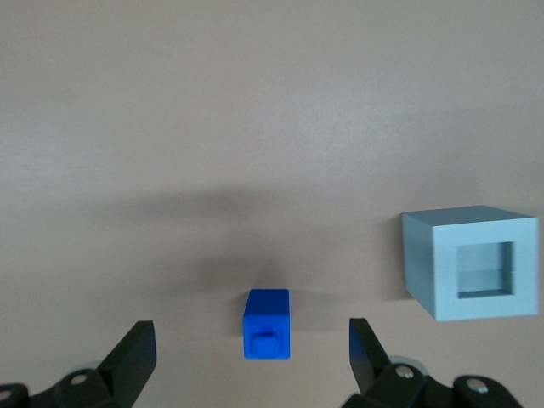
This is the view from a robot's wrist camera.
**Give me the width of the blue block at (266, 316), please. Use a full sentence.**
For the blue block at (266, 316), the width is 44 mm.

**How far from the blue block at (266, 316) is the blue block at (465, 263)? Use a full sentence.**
The estimated distance from the blue block at (266, 316) to the blue block at (465, 263) is 190 mm.

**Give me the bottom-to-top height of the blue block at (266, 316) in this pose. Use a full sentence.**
The blue block at (266, 316) rises 73 mm from the work surface.

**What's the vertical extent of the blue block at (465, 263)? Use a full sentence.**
The blue block at (465, 263) stands 79 mm high.

